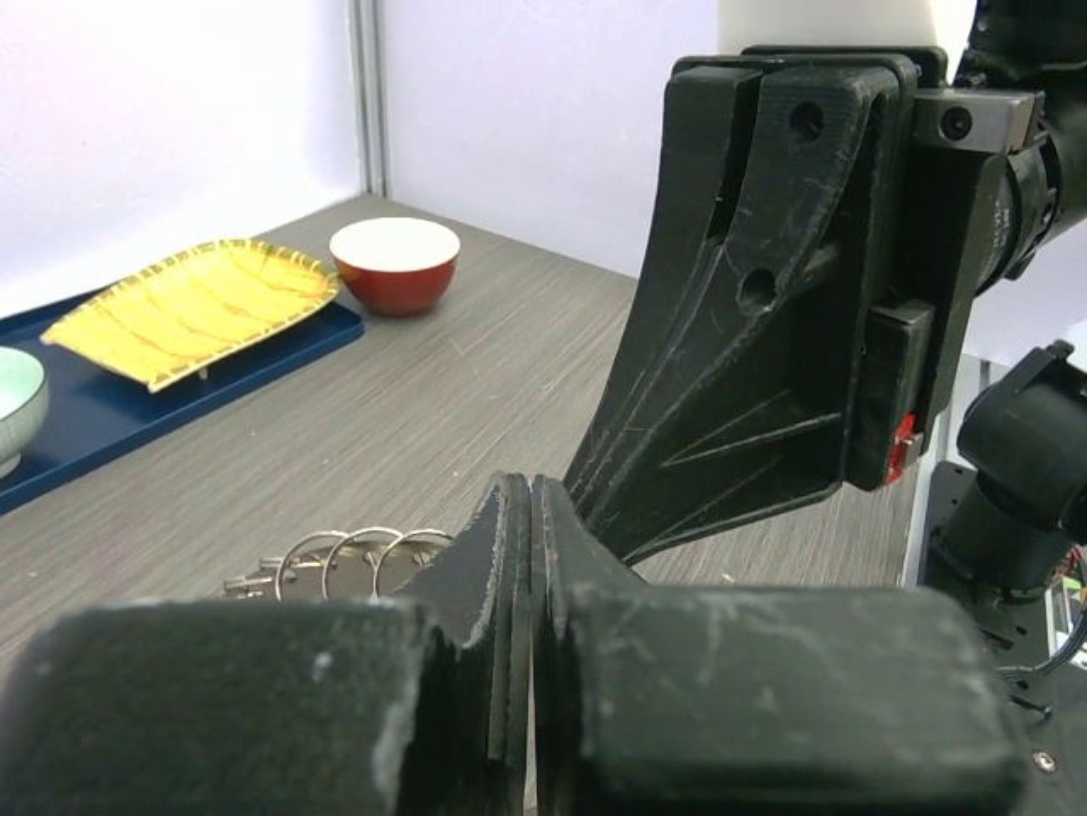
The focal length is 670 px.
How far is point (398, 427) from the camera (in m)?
0.500
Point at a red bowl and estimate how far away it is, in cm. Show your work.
Location: (394, 272)
Opposite edges: (337, 266), (454, 266)
Size in the image = 454 − 337 = 117 px
Actual size ≈ 10.1 cm
Distance = focal length × actual size / size in the image = 670 × 10.1 / 117 = 57.8 cm
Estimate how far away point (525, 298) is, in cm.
68.0
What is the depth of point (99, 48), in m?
0.568
